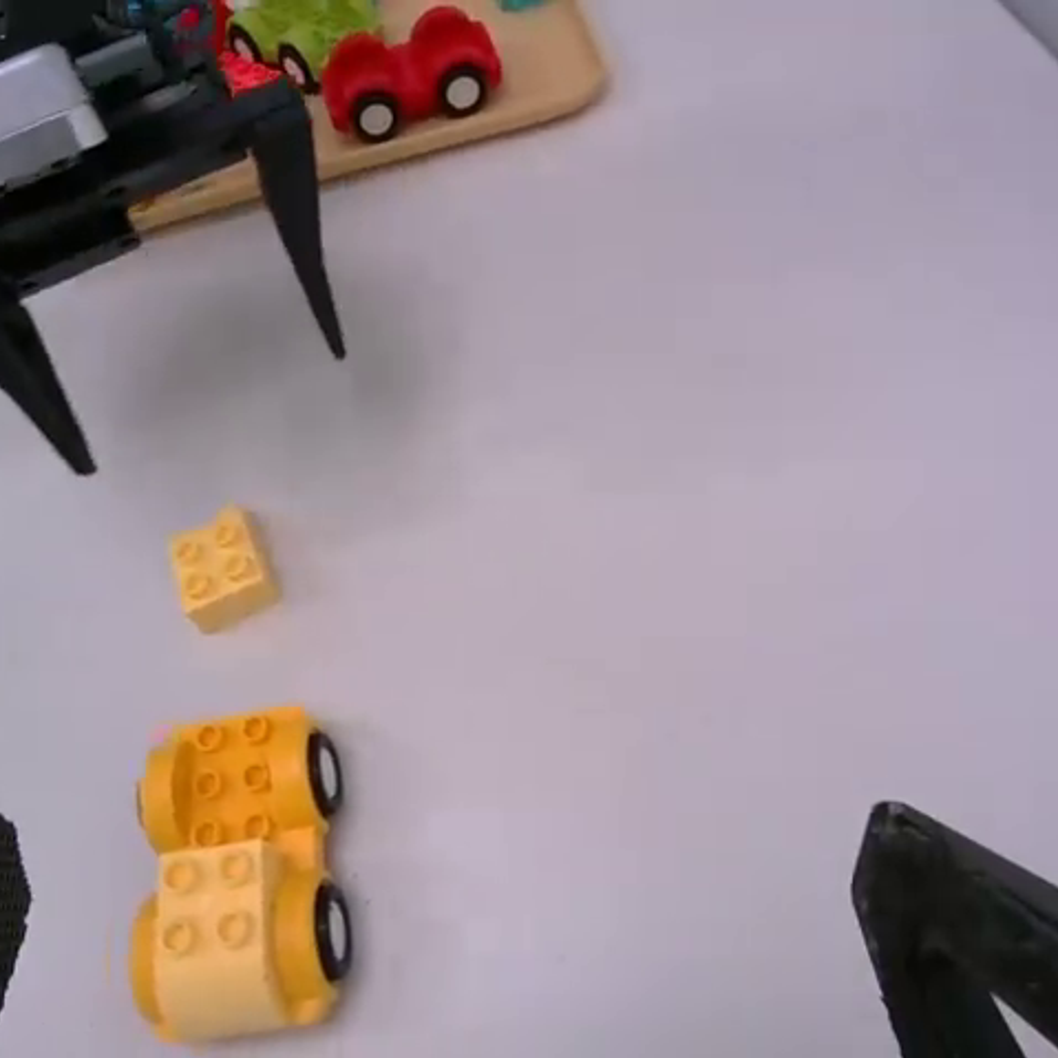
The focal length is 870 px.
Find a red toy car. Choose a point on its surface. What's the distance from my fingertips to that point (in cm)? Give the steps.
Where the fingertips would meet: pixel (437, 857), depth ≈ 9.5 cm
Red toy car: pixel (445, 71), depth ≈ 44.7 cm
Ahead = object depth − fingertip depth = 44.7 − 9.5 = 35.2 cm
Right of the fingertips ≈ 0.6 cm
Down from the fingertips ≈ -27.8 cm
Total distance = √(ahead² + right² + down²) = √(35.2² + 0.6² + (-27.8)²) = 44.9 cm
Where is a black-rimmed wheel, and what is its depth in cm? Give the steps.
Position in the image: (332, 915)
Edge pixels: (326, 882), (340, 980)
Apparent size = √((340 − 326)² + (980 − 882)²) = 99 px
Physical size ≈ 2.8 cm
Distance from the camera = focal length × physical size ÷ apparent size = 870 × 2.8 ÷ 99 = 24.6 cm
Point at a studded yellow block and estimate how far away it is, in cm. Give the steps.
Position in the image: (224, 575)
Edge pixels: (199, 528), (244, 617)
Apparent size = √((244 − 199)² + (617 − 528)²) = 100 px
Physical size ≈ 3.9 cm
Distance from the camera = focal length × physical size ÷ apparent size = 870 × 3.9 ÷ 100 = 33.9 cm
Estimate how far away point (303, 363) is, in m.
0.40
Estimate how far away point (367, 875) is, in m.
0.28
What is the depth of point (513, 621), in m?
0.31
